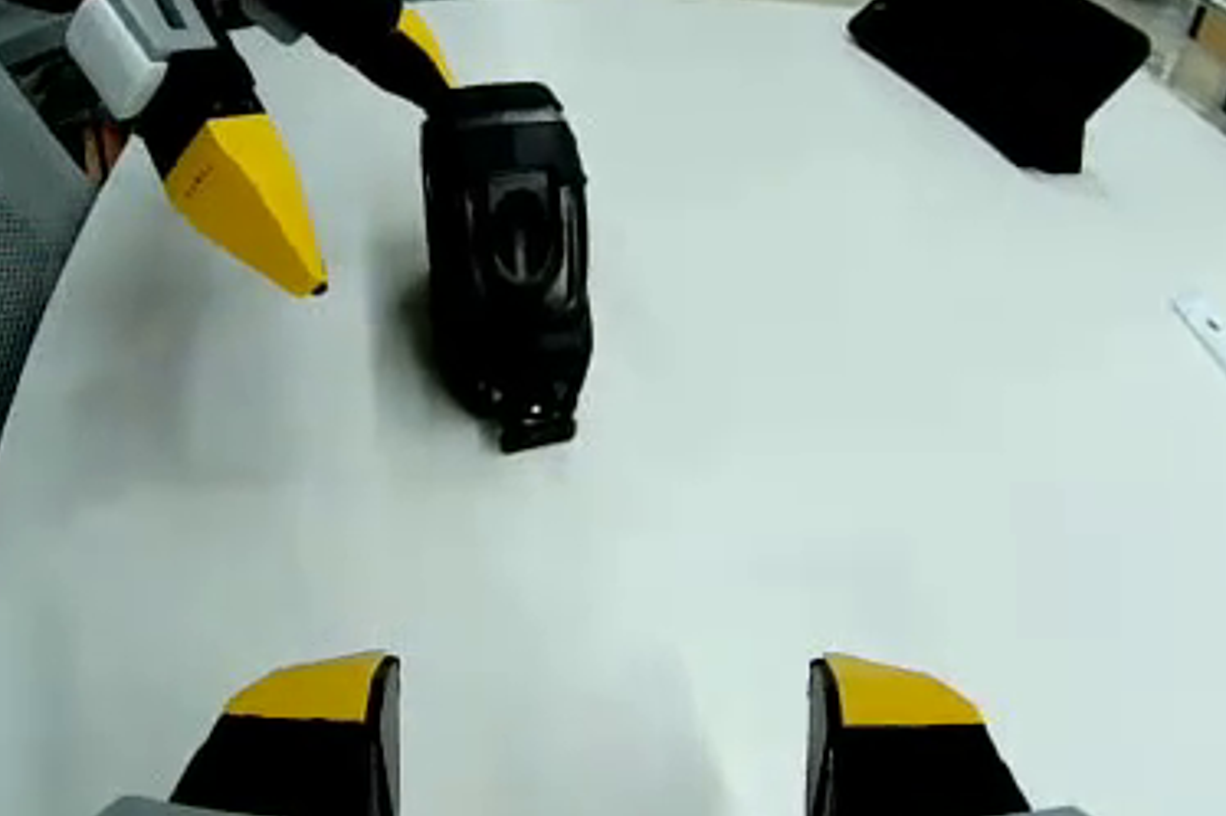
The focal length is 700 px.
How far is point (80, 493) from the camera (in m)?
0.18
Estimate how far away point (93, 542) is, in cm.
16.6
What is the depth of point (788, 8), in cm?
57.7
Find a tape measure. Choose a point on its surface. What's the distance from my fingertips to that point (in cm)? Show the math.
Where the fingertips would meet: at (628, 632), depth ~ 12.5 cm
Tape measure: at (506, 257), depth ~ 19.4 cm
Forward = object depth - fingertip depth = 19.4 - 12.5 = 6.9 cm
Right of the fingertips ~ -3.3 cm
Down from the fingertips ~ -7.8 cm
Straight-line distance = sqrt(forward**2 + right**2 + down**2) = sqrt(6.9**2 + (-3.3)**2 + (-7.8)**2) = 10.9 cm
